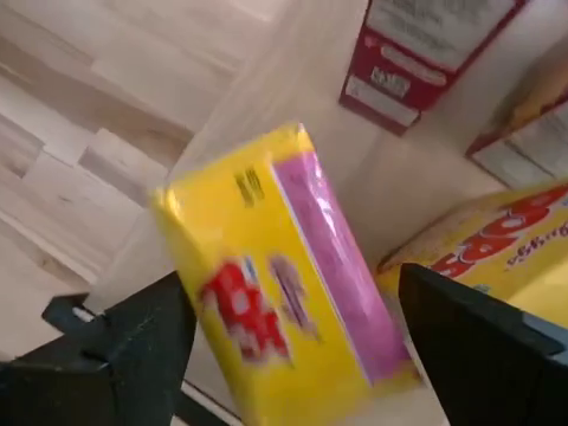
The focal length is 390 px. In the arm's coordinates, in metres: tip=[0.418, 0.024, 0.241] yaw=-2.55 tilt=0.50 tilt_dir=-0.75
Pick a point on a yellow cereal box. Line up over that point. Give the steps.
Yellow cereal box: at (278, 278)
Where the gripper would land: (304, 279)
Gap right in the picture ≈ -0.005 m
Gap up in the picture ≈ 0.001 m
Picture right, in the arm's axes = (cos(yaw), sin(yaw)) = (cos(-2.55), sin(-2.55)) = (-0.830, -0.558)
Picture up, in the arm's axes = (-sin(yaw), cos(yaw)) = (0.558, -0.830)
Move = gap right · picture right + gap up · picture up = -0.005 · (-0.830, -0.558) + 0.001 · (0.558, -0.830) = (0.005, 0.002) m
Goal = tip + move = (0.418, 0.024) + (0.005, 0.002) = (0.423, 0.026) m
Distance to move = √(0.005² + 0.002²) = 0.005 m
Lined up already (within 0.02 m)? 0.005 < 0.02, so yes
